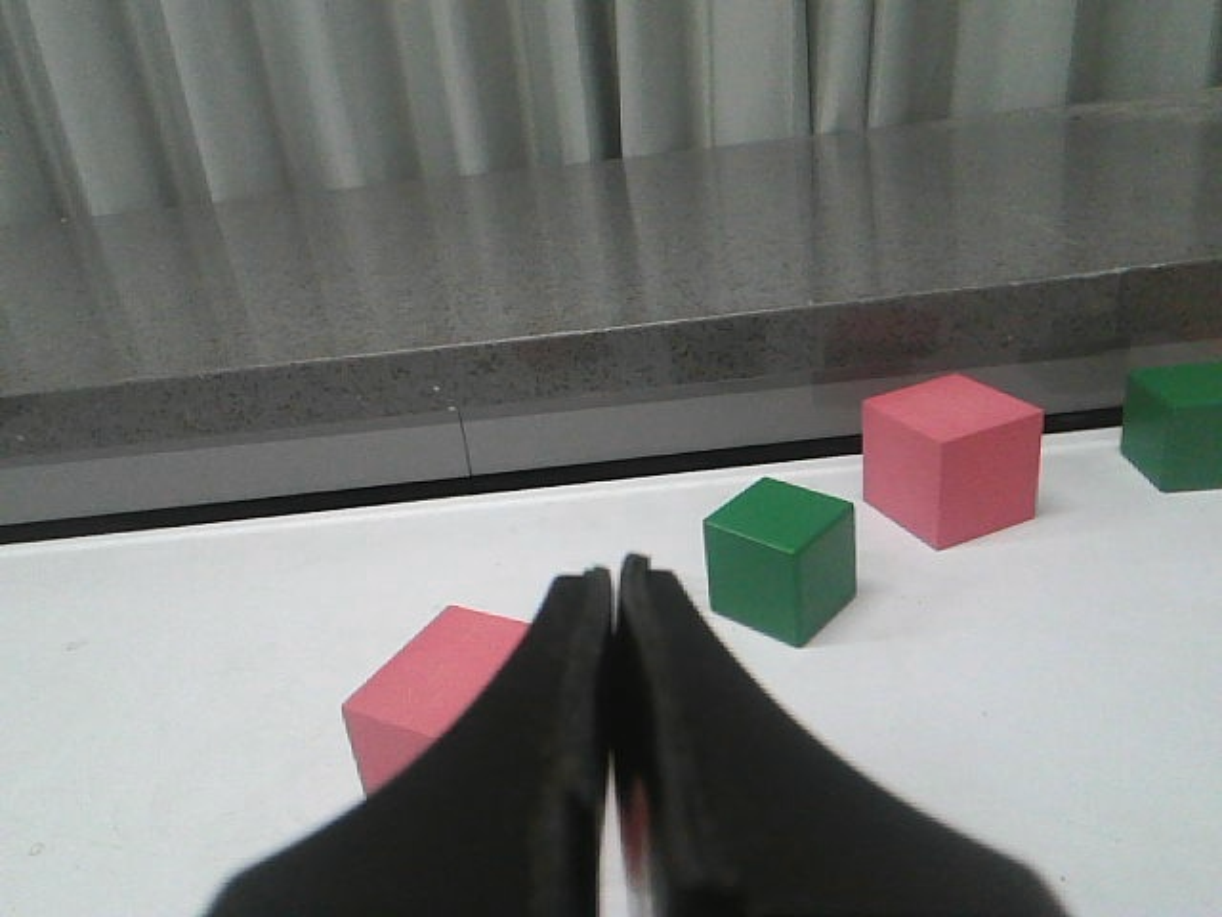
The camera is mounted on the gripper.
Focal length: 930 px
How wide is the green cube located at column 778, row 543, for grasping purposes? Give it in centimeters. Number only. Answer: 6.5
Depth estimate for the green cube located at column 778, row 543, please. Give it in centimeters. Number only. Answer: 39.1
Say how far the green cube located at column 778, row 543 is from the pink cube located at column 948, row 444. Give it in centimeters. Number only. Answer: 10.5
Camera distance of the pink cube located at column 948, row 444? Give it in centimeters. Number only. Answer: 43.5
